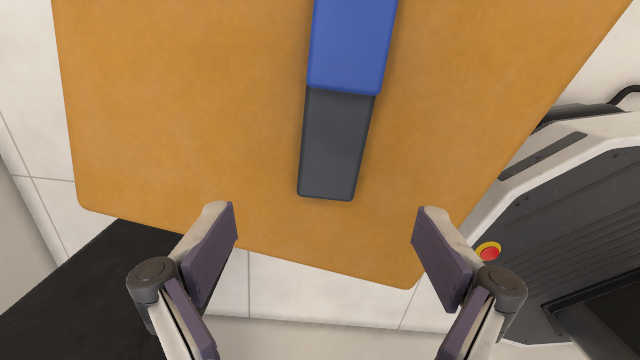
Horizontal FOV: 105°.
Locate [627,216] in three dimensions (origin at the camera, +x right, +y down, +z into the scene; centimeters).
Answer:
(53.7, 6.4, 43.1)

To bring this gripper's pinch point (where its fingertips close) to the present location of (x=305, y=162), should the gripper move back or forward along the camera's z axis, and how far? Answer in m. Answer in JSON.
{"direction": "forward", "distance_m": 0.060}

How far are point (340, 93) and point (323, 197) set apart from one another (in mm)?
85

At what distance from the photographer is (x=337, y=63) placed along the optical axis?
0.505 feet

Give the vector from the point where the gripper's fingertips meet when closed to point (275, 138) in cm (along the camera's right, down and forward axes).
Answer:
(-3.8, -5.5, 6.1)

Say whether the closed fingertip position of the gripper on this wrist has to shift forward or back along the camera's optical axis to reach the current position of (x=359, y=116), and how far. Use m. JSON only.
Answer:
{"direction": "forward", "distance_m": 0.043}

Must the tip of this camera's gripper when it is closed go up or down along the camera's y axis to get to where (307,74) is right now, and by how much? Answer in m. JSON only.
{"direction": "up", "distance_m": 0.090}

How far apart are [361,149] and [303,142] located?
0.045m

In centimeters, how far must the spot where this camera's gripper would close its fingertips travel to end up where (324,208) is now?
9.2

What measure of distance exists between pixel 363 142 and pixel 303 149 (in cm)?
4.6

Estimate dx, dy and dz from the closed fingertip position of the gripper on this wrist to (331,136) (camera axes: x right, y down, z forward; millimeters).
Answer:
(6, -55, 50)

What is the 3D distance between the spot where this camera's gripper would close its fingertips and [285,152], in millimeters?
86

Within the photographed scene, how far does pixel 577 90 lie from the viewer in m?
0.575

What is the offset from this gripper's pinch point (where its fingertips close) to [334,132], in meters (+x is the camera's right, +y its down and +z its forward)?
(0.008, -0.058, 0.048)

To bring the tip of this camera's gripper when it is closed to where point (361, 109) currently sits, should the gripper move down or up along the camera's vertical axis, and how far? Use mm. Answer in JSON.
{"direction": "up", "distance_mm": 72}

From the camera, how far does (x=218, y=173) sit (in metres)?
0.210

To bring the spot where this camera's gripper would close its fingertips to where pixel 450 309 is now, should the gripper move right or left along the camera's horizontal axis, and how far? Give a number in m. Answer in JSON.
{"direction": "right", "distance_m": 0.050}

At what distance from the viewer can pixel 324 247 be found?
9.78 inches

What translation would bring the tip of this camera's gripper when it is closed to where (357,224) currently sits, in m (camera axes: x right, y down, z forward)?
(0.033, 0.020, 0.100)

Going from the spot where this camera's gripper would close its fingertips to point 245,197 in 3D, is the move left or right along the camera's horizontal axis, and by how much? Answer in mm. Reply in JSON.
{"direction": "left", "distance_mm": 69}
